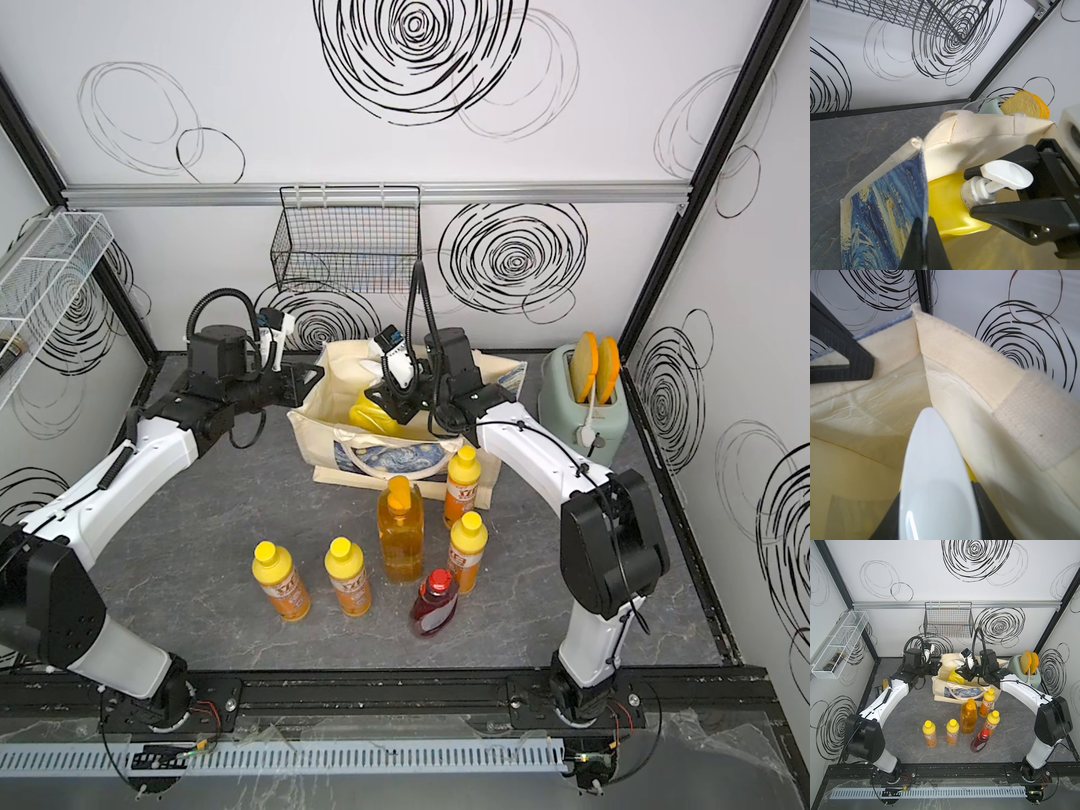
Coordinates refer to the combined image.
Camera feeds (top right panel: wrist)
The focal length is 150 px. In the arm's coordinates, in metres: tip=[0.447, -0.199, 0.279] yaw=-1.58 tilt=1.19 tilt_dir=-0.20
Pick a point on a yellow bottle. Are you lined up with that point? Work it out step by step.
Yellow bottle: pixel (944, 205)
Where the gripper would land if lowered straight down: (862, 252)
Error right in the picture ~ 0.052 m
Error up in the picture ~ 0.029 m
Picture right, in the arm's axes = (cos(yaw), sin(yaw)) = (cos(-1.58), sin(-1.58)) = (-0.009, -1.000)
Picture up, in the arm's axes = (-sin(yaw), cos(yaw)) = (1.000, -0.009)
Move = error right * picture right + error up * picture up = 0.052 * (-0.009, -1.000) + 0.029 * (1.000, -0.009) = (0.029, -0.052) m
New position = tip + move = (0.447, -0.199) + (0.029, -0.052) = (0.476, -0.251) m
Length of the move = sqrt(0.029**2 + (-0.052)**2) = 0.060 m
Lined up (within 0.02 m)? 0.060 >= 0.02, so no
